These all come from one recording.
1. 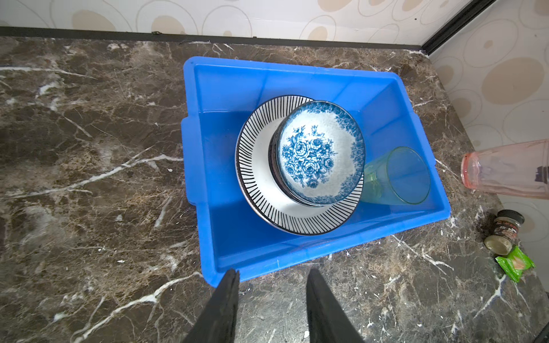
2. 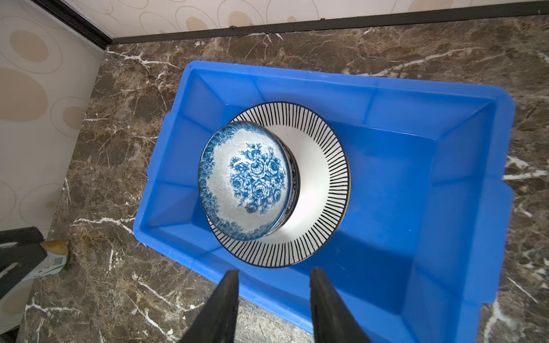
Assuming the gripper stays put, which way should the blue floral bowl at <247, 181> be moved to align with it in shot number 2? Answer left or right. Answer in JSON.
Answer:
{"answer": "right"}
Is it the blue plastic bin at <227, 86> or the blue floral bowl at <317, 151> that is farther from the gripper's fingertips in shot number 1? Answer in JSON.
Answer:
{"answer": "blue plastic bin"}
